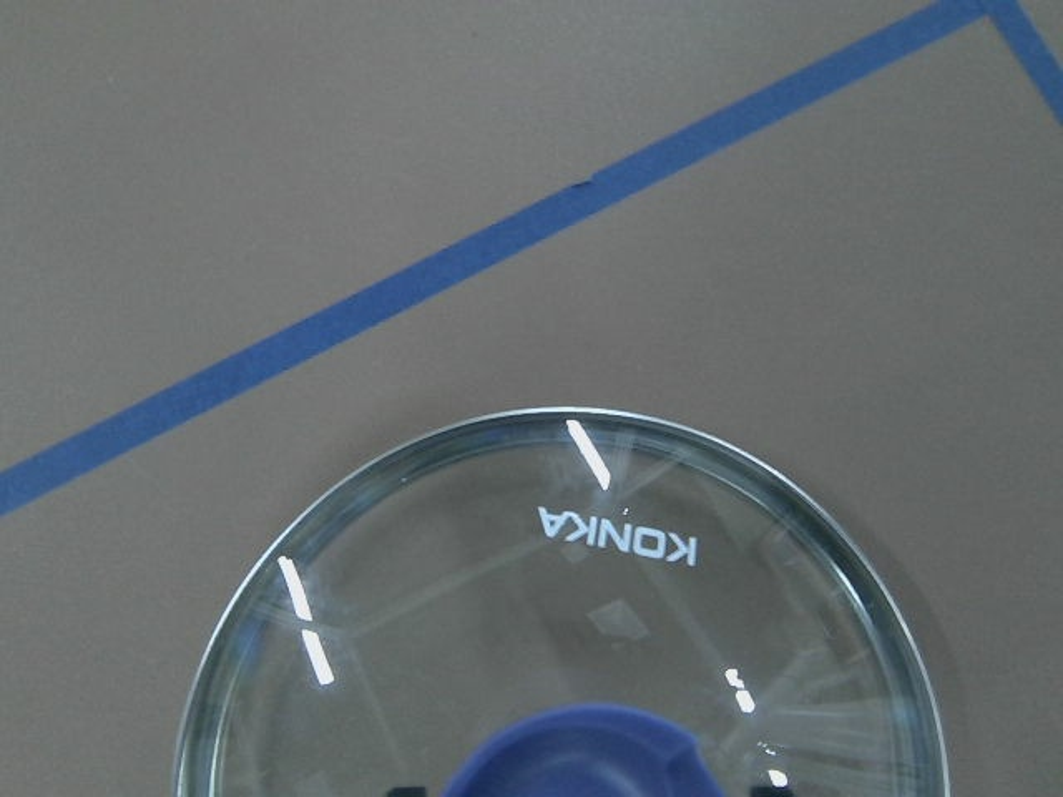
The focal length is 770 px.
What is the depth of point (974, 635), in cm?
20.1
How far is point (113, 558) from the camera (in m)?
0.195
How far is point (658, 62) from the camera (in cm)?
21.7
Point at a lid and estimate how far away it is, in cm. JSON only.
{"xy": [543, 601], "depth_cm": 19.5}
